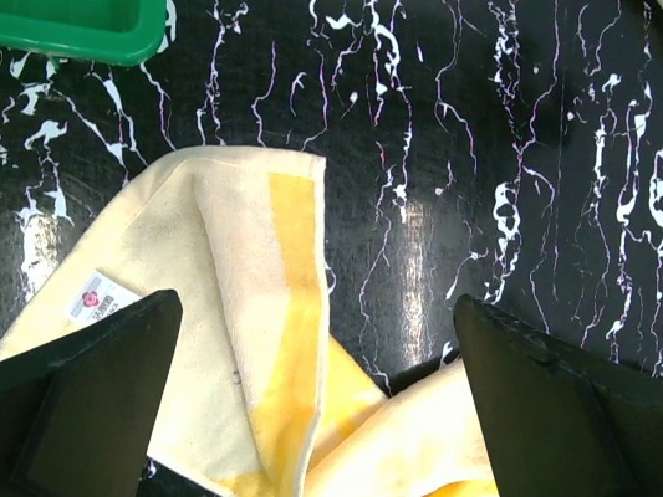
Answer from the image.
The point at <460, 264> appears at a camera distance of 36.1 centimetres.
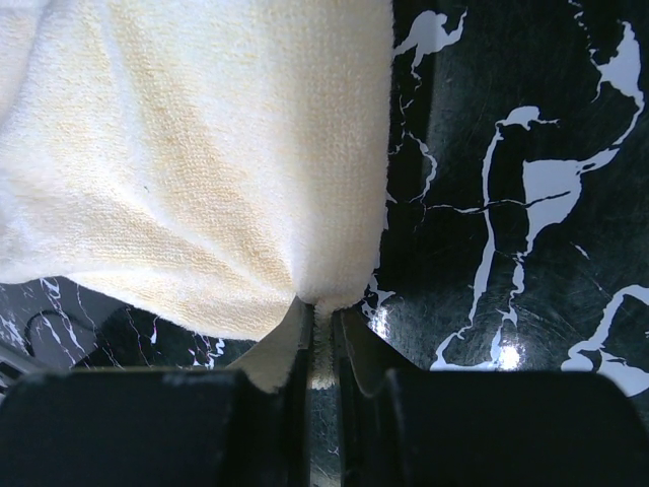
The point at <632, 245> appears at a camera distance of 9.5 centimetres.
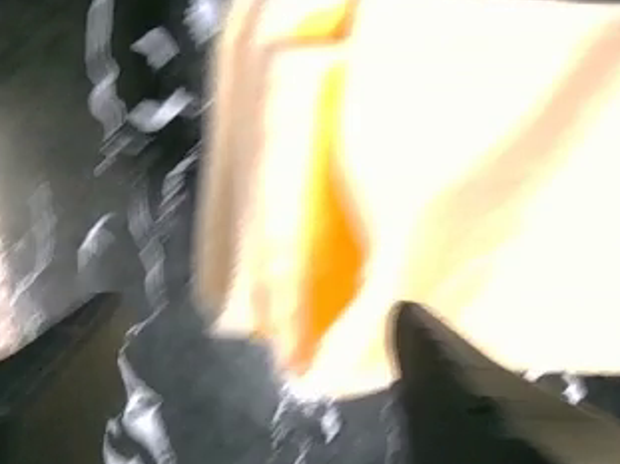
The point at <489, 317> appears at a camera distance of 26.7 centimetres.
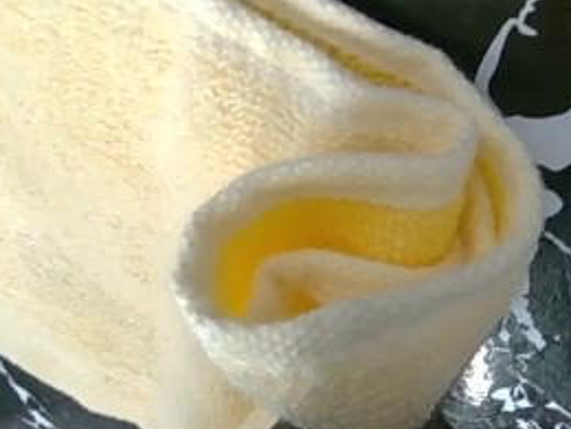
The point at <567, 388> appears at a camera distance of 14.9 centimetres.
